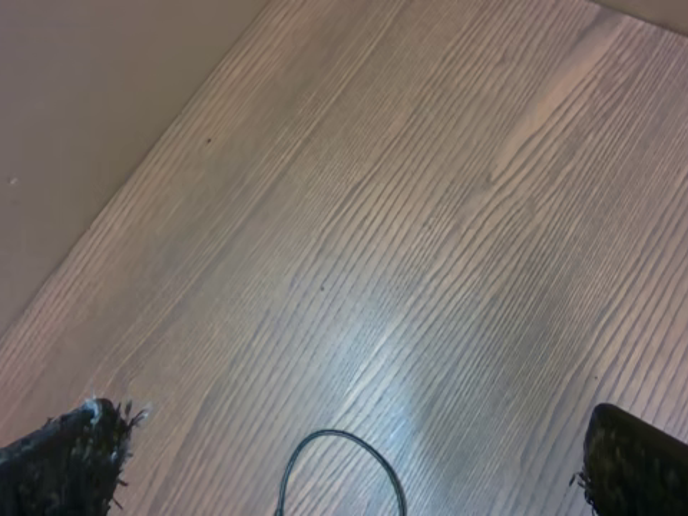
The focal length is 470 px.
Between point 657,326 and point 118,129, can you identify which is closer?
point 657,326

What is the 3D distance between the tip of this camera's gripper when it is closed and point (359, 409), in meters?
0.381

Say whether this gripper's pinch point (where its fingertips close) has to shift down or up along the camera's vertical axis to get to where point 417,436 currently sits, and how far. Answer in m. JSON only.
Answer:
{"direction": "down", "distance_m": 0.136}

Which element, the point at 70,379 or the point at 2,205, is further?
the point at 70,379

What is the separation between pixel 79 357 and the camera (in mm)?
533

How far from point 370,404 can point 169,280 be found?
0.267m

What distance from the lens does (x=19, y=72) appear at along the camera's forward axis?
0.435m

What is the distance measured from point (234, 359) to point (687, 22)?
0.607 metres

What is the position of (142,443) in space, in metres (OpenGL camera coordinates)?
(-0.210, -0.194, -0.492)

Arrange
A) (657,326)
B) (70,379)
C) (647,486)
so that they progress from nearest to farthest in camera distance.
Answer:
(647,486)
(657,326)
(70,379)

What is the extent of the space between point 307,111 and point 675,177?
0.409 meters

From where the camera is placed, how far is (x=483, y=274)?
47.0 cm

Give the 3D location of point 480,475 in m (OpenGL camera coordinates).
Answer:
(0.126, -0.200, -0.421)

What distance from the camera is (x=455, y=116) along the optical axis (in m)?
0.524

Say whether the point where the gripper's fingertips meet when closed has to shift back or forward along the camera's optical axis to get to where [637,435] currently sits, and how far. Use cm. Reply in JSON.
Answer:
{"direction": "back", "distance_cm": 1.8}

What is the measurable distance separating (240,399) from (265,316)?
89 mm

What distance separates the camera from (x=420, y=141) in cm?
52.5

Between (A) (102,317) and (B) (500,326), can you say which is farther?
(A) (102,317)

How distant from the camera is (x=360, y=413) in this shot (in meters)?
0.457

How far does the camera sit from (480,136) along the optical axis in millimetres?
512

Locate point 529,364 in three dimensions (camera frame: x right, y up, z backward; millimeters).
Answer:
(178, -102, -439)

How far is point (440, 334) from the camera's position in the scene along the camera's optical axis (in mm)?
462

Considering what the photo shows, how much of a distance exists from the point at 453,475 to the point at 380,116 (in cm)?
38.9

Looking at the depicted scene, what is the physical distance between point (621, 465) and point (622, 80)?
54.3cm

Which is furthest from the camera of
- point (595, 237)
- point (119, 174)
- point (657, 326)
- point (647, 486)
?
point (119, 174)

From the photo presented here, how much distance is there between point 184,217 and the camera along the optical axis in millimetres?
557

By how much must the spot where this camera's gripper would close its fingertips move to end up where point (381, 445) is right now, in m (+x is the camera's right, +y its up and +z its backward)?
(0.034, -0.145, -0.350)
